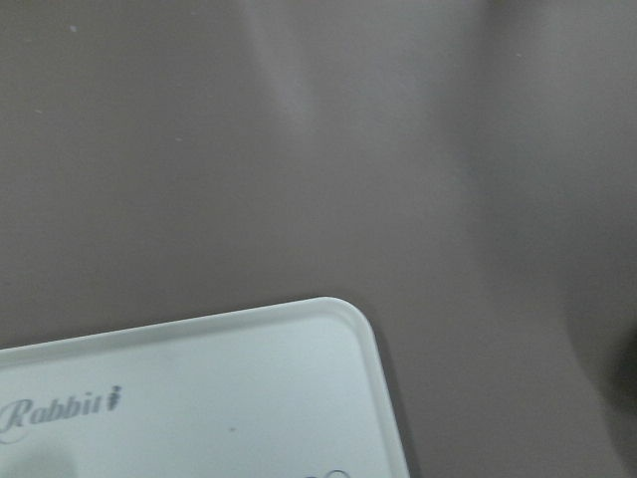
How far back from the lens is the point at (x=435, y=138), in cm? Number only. 43.5
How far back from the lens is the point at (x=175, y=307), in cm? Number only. 35.6
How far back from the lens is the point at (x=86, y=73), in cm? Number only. 42.0
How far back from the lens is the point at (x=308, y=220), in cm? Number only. 39.3
